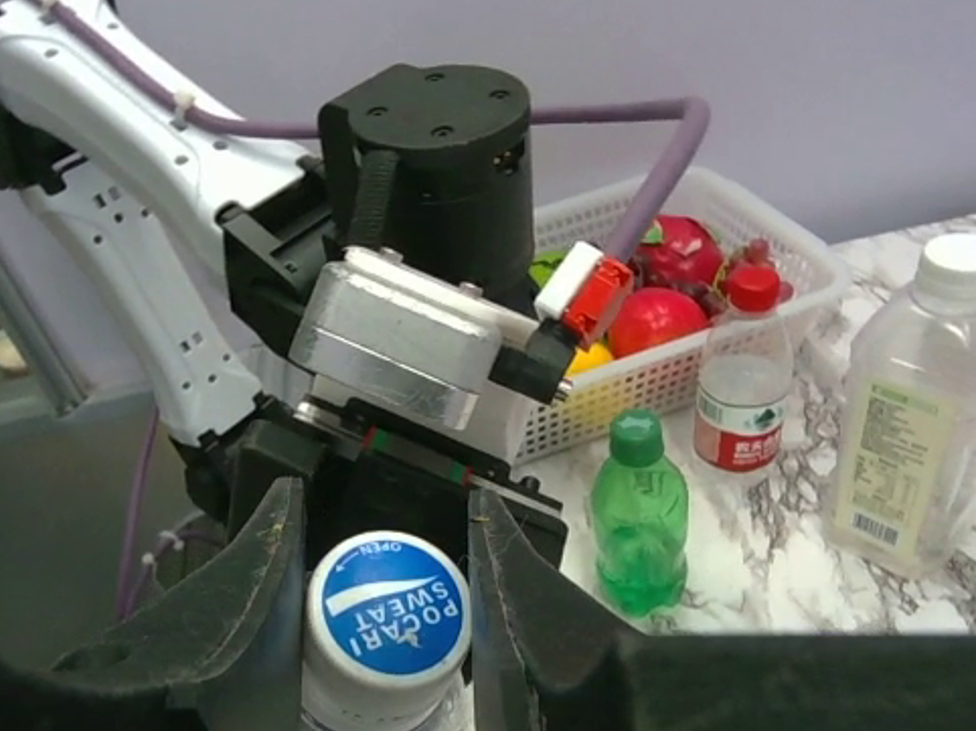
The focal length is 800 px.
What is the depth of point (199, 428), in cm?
54.0
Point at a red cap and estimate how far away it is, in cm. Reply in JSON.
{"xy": [756, 282], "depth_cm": 51.5}
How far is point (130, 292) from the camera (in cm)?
49.4
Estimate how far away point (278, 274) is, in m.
0.31
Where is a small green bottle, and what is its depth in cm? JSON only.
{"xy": [638, 493], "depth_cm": 47.6}
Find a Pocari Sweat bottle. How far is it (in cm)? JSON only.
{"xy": [387, 606], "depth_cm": 12.5}
